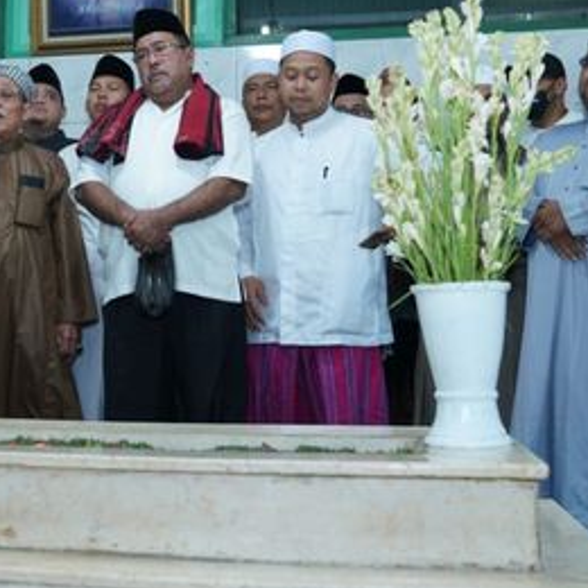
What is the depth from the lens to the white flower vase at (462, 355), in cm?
171.0
